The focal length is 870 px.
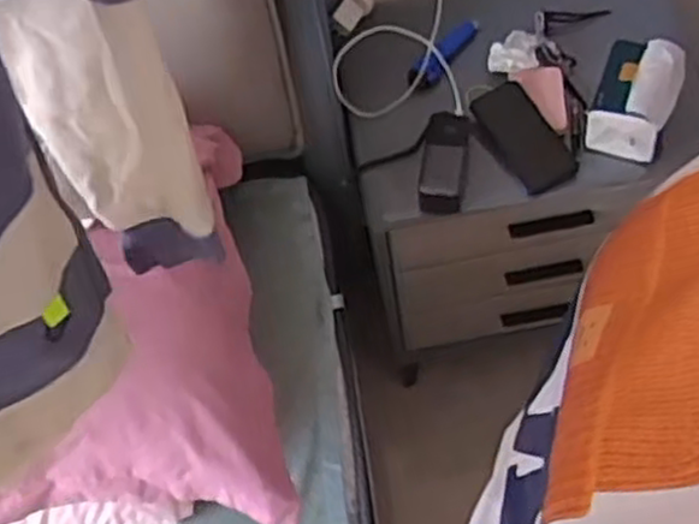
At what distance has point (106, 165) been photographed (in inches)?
24.16

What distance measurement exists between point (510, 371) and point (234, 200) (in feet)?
2.274

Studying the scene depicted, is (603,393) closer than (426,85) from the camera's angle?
Yes

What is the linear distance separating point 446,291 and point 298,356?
12.90 inches

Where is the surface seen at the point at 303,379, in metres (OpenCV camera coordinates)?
(-0.057, 0.147, 1.091)

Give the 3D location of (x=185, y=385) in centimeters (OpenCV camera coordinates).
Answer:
(-16.5, 12.5, 88.2)

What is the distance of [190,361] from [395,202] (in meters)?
0.387

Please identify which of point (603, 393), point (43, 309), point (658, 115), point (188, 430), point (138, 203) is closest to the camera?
point (603, 393)

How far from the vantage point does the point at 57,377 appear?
609 mm

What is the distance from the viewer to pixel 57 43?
1.759 feet

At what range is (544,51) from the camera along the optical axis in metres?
1.238

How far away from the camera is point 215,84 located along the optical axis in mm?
1133

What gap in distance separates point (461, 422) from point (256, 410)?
775mm

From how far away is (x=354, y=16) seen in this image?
131.5 centimetres

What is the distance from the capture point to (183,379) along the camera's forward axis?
88.2 cm

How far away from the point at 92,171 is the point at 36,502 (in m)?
0.439

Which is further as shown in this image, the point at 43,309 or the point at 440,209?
the point at 440,209

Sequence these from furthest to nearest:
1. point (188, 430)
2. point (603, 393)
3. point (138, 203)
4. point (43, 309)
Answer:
point (188, 430)
point (138, 203)
point (43, 309)
point (603, 393)

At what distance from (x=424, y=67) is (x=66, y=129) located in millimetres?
728

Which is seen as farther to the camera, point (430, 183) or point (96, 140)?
point (430, 183)

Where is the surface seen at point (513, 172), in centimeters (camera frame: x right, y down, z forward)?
(21.5, -11.8, 113.2)

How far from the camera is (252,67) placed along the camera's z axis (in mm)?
1145

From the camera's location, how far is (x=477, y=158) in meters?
1.149
